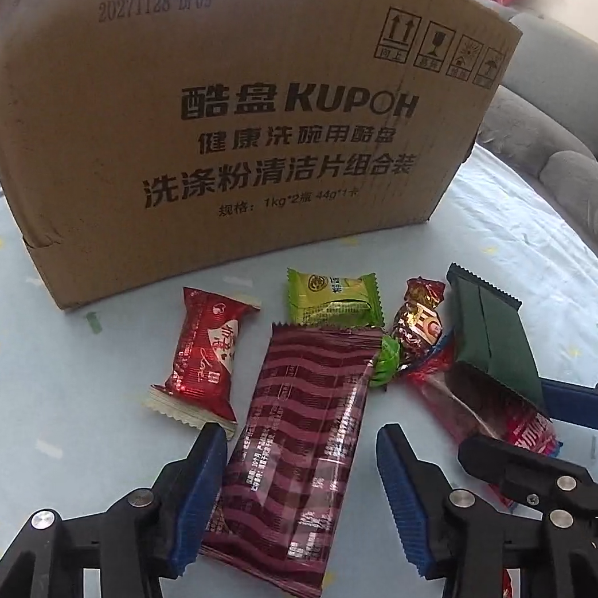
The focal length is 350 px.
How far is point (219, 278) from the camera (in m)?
0.166
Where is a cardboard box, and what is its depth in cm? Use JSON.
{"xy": [243, 124], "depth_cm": 10.8}
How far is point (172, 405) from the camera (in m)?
0.120
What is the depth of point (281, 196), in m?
0.149
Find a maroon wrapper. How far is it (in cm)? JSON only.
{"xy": [300, 456], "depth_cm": 10.8}
